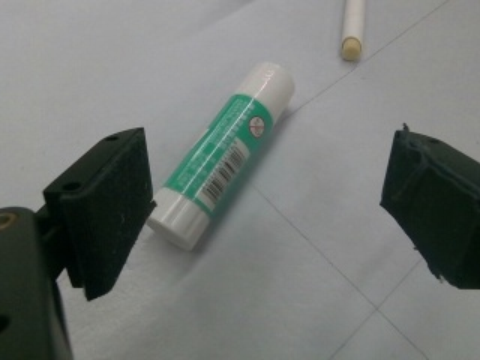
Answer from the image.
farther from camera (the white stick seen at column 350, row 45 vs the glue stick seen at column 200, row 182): The white stick.
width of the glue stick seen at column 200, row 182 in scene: 2.3 cm.
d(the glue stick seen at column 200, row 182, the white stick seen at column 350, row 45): 12.5 cm.
